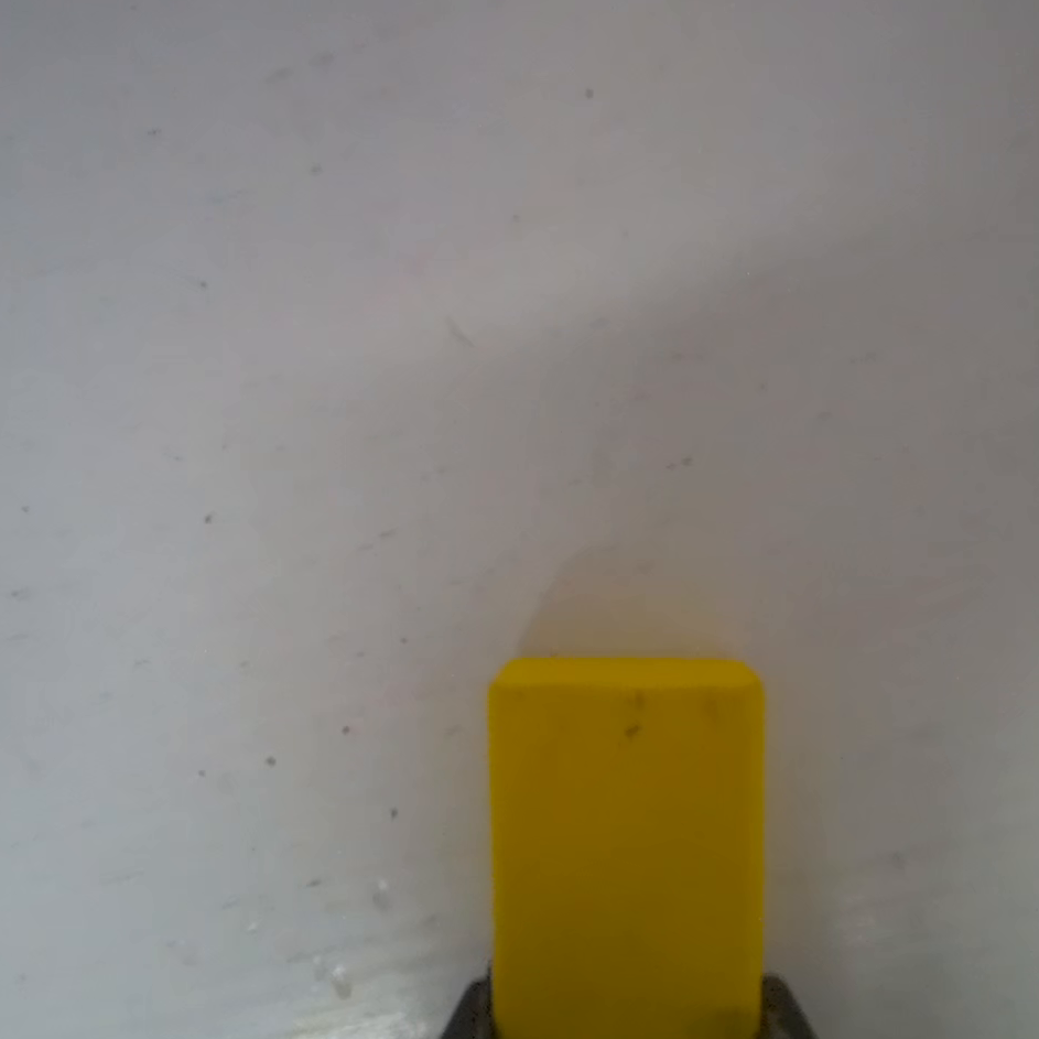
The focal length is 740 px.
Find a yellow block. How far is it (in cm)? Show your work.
Location: (628, 743)
Endpoints: (493, 961), (761, 961)
Span in pixels = 761 − 493 = 268 px
True span ≈ 2.9 cm
Depth = focal length × true span / span in pixels = 740 × 2.9 / 268 = 8.0 cm
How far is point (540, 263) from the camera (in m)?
0.085
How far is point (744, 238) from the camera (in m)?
0.084
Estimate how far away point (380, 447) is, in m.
0.087
